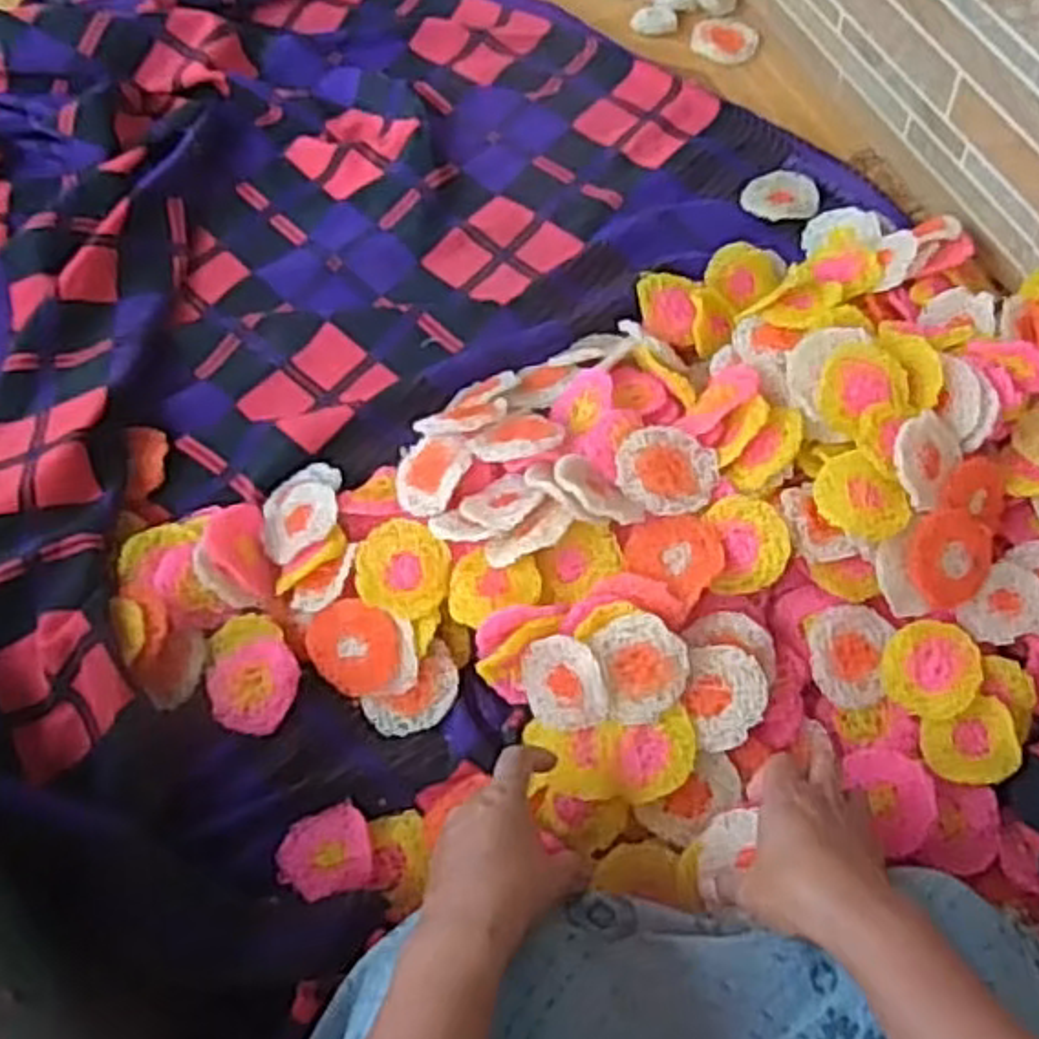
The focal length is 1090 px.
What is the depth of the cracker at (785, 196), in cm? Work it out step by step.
Opposite edges: (740, 196), (820, 196)
Physical span ≈ 7.1 cm
Apparent span = 820 - 740 = 80 px
Depth = focal length * physical span / apparent span = 1090 * 7.1 / 80 = 96.7 cm
